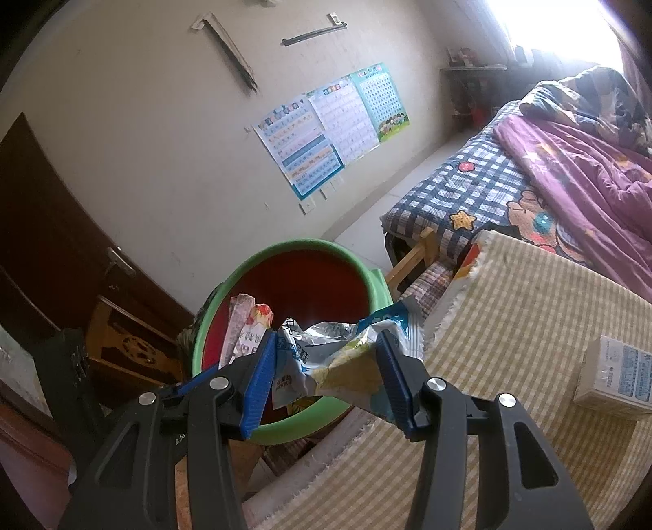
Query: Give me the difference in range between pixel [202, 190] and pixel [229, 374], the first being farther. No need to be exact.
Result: With pixel [229, 374] set to zero depth, pixel [202, 190] sits at 110 centimetres.
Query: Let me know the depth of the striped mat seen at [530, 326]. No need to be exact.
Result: The estimated depth of the striped mat seen at [530, 326] from the camera is 18 centimetres.
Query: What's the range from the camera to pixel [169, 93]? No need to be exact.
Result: The distance from the camera to pixel [169, 93] is 84 centimetres.
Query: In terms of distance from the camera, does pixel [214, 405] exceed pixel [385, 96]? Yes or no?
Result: no
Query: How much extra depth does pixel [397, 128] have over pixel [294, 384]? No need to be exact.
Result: The additional distance from the camera to pixel [397, 128], beyond pixel [294, 384], is 157 centimetres.
